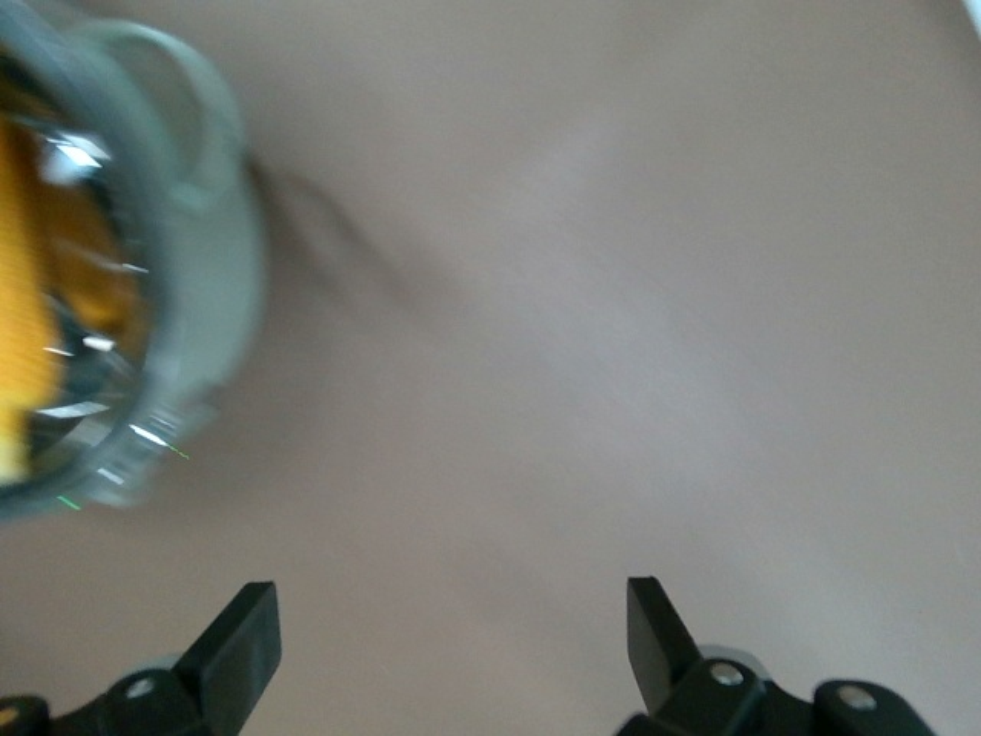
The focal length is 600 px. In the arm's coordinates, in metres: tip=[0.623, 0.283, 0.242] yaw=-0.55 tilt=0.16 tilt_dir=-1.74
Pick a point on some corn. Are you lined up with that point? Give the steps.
Corn: pixel (28, 325)
Where the gripper would land: (452, 366)
Error right in the picture ≈ -0.173 m
Error up in the picture ≈ 0.058 m
Picture right, in the arm's axes = (cos(yaw), sin(yaw)) = (cos(-0.55), sin(-0.55)) = (0.853, -0.523)
Picture up, in the arm's axes = (-sin(yaw), cos(yaw)) = (0.523, 0.853)
Move = error right × picture right + error up × picture up = -0.173 × (0.853, -0.523) + 0.058 × (0.523, 0.853) = (-0.117, 0.140) m
New position = tip + move = (0.623, 0.283) + (-0.117, 0.140) = (0.506, 0.423) m
Length of the move = √((-0.117)² + 0.140²) = 0.182 m
Lined up (within 0.02 m)? 0.182 ≥ 0.02, so no
